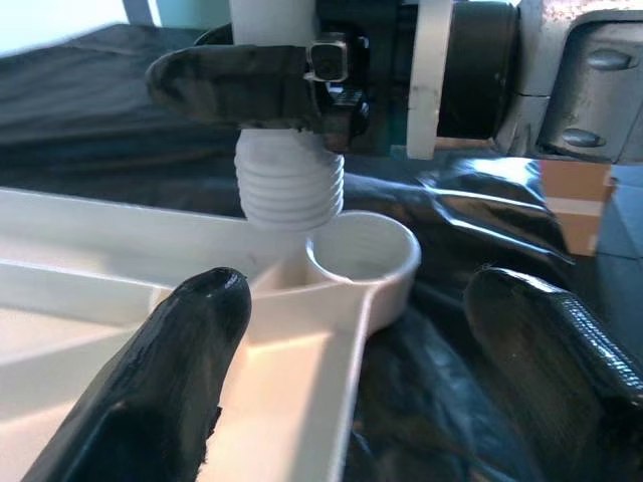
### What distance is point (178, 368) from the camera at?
Approximately 6.6 centimeters.

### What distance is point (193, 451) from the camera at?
Approximately 6.7 centimeters.

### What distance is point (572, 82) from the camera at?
Approximately 10.5 centimeters.

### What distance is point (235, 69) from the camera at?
Approximately 11.7 centimeters.

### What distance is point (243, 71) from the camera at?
Approximately 11.7 centimeters.

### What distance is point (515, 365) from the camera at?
Approximately 8.0 centimeters.

